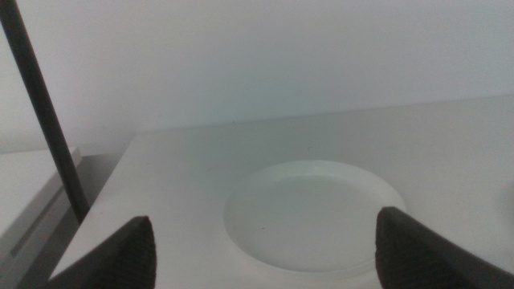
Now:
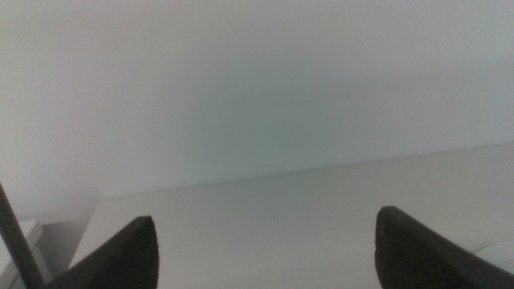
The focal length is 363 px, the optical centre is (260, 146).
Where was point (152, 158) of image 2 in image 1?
[187, 90]
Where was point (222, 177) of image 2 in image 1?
[255, 114]
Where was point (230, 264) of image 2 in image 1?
[262, 180]
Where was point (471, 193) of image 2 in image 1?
out of view
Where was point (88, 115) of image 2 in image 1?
[126, 42]
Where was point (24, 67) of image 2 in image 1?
out of view
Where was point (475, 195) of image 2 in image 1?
out of view
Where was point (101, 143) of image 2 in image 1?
[138, 72]
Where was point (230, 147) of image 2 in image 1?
[264, 81]
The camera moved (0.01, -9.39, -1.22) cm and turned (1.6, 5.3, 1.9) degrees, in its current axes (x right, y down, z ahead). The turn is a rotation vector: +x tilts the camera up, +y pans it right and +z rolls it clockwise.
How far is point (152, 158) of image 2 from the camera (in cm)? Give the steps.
In image 1: (187, 90)
Lens distortion: small
With the camera's turn undone = (187, 90) rotated by (-1.6, -5.3, -1.9) degrees = (150, 102)
Disparity in y = 102 - 158 = -56 px
Pixels from centre = 102 - 146 = -44 px
Depth = (focal length * move down - pixels from centre * move ahead) / disparity = (363 * (-9.39) - (-44) * (-1.22)) / (-56) = (-3408.57 - 53.68) / (-56) = -3462.25 / (-56) = 61.8 cm
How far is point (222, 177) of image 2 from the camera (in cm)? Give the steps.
In image 1: (255, 114)
Lens distortion: small
With the camera's turn undone = (255, 114) rotated by (-1.6, -5.3, -1.9) degrees = (220, 125)
Disparity in y = 125 - 177 = -52 px
Pixels from centre = 125 - 146 = -21 px
Depth = (focal length * move down - pixels from centre * move ahead) / disparity = (363 * (-9.39) - (-21) * (-1.22)) / (-52) = (-3408.57 - 25.62) / (-52) = -3434.19 / (-52) = 66.0 cm
